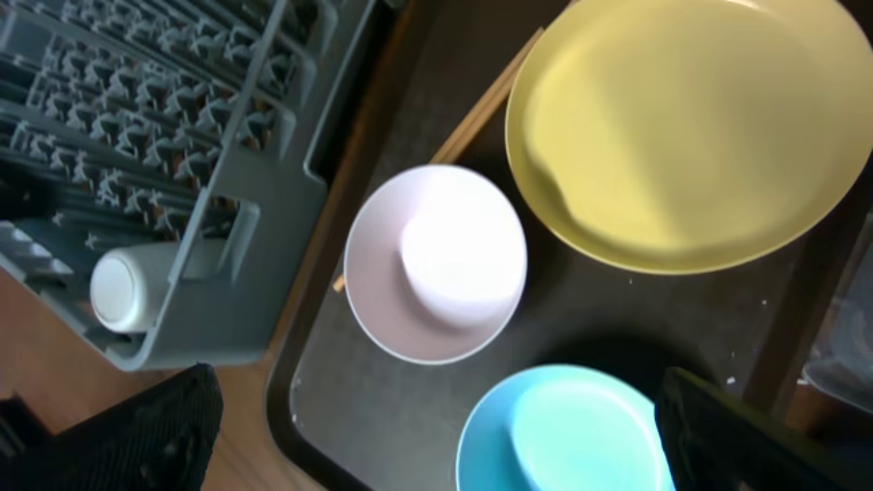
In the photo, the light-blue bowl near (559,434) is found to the right of the gripper.
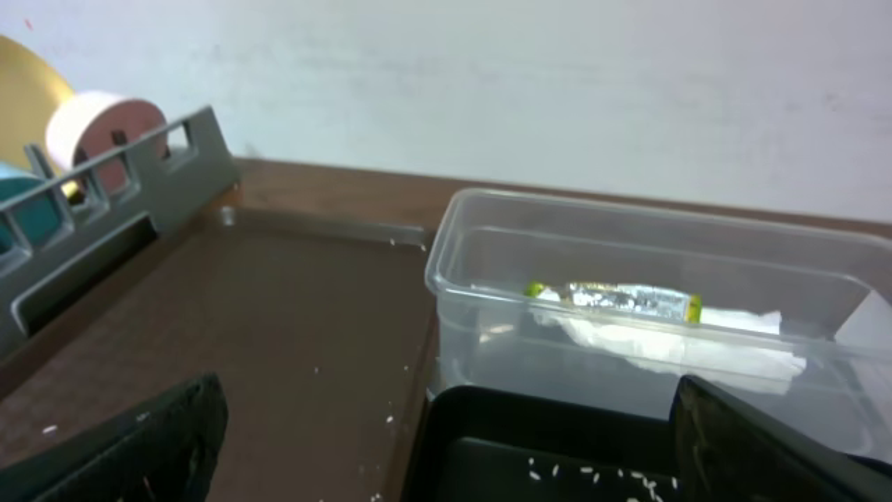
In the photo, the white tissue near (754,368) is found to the right of the gripper.
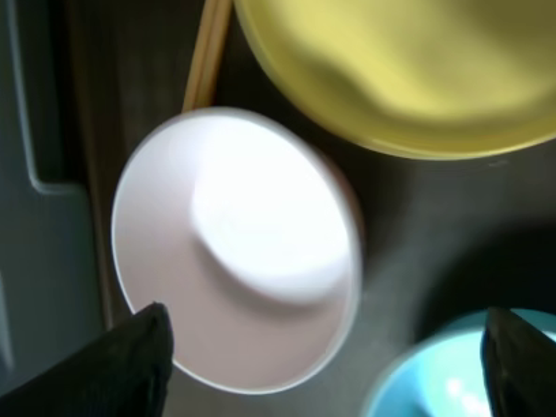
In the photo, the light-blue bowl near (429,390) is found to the right of the gripper.
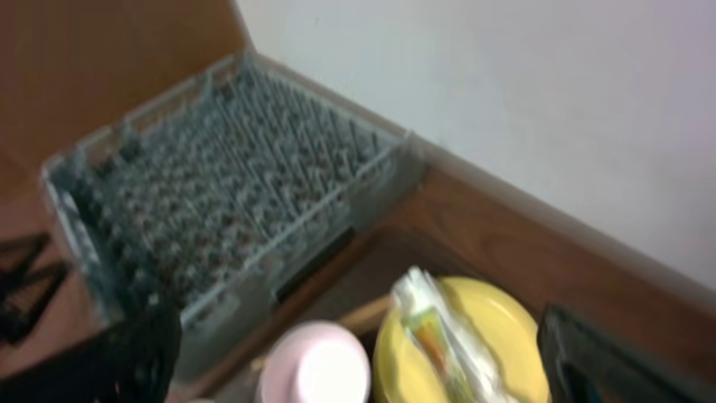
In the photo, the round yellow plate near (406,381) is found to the right of the gripper.
